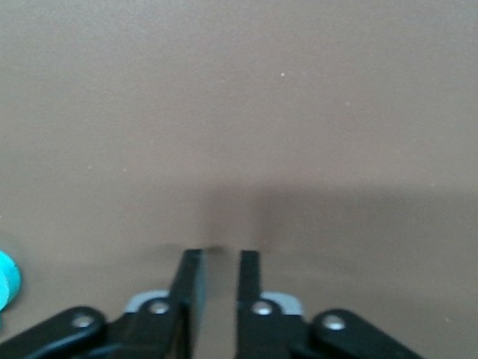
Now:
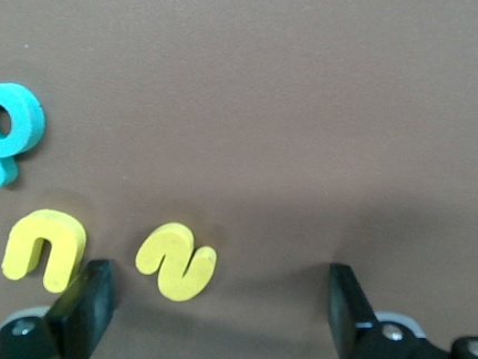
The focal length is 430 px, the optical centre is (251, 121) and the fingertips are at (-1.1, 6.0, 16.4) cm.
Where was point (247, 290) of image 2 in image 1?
out of view
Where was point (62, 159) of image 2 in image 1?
[38, 305]
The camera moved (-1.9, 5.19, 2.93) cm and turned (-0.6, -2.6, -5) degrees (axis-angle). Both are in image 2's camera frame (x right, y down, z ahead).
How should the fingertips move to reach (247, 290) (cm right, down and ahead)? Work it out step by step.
Match in image 1: out of view, so can't triangulate
Estimated depth ≈ 14.7 cm
Right of the camera = (x - centre x) · depth / focal length = (247 - 251) · 14.7 / 430 = -0.1 cm
Down from the camera = (y - centre y) · depth / focal length = (290 - 121) · 14.7 / 430 = 5.8 cm
Offset = (right, down, depth) - fingertips = (-0.1, 5.8, 14.7) - (-1.1, 6.0, 16.4) = (1.0, -0.2, -1.7) cm
Is that point where the fingertips would close? yes
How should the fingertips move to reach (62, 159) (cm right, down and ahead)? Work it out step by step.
Match in image 1: (38, 305)
Lens distortion: small
With the camera's turn undone = (38, 305) rotated by (0.6, 2.6, 5) degrees = (48, 278)
Shift in y = 278 - 159 = 119 px
Pixels from centre = 278 - 121 = 157 px
Depth = (focal length · move down - pixels from centre · move ahead) / shift = (430 · 5.19 - 157 · 2.93) / 119 = (2231.7 - 460.01) / 119 = 1771.69 / 119 = 14.9 cm
Right of the camera = (x - centre x) · depth / focal length = (62 - 251) · 14.9 / 430 = -6.5 cm
Down from the camera = (y - centre y) · depth / focal length = (159 - 121) · 14.9 / 430 = 1.3 cm
Offset = (right, down, depth) - fingertips = (-6.5, 1.3, 14.9) - (-1.1, 6.0, 16.4) = (-5.4, -4.7, -1.5) cm
Is that point where the fingertips would close? no
